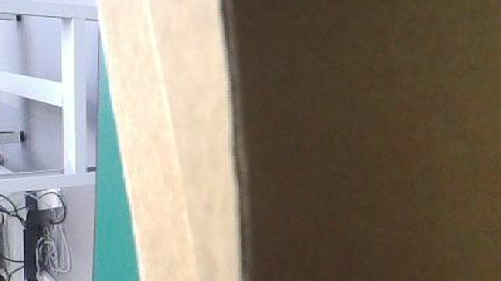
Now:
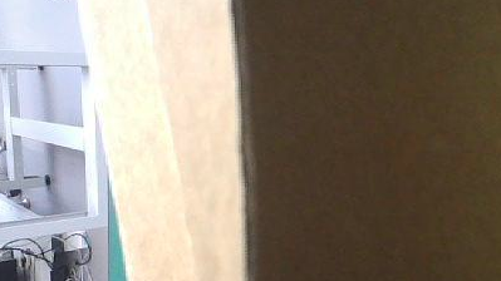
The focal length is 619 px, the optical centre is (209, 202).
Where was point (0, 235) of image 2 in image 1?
out of view
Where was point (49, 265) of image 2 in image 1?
[22, 223]
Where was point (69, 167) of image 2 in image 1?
[46, 123]
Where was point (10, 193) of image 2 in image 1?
out of view
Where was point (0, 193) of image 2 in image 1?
out of view
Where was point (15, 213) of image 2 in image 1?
out of view
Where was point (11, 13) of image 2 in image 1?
out of view
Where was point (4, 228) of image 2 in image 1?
out of view
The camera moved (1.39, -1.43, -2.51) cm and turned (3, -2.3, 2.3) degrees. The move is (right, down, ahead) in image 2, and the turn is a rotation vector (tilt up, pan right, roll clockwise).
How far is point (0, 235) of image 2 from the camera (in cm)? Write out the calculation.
Same point in image 1: out of view, so can't triangulate
Estimated depth: about 185.6 cm
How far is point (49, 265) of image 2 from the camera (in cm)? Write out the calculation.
Same point in image 1: (22, 223)
Lens distortion: small
Corrected for the turn = (22, 223) rotated by (-3, 2.3, -2.3) degrees = (50, 262)
Disparity in y = 262 - 265 = -3 px, too small to triangulate
Estimated depth: about 250.5 cm
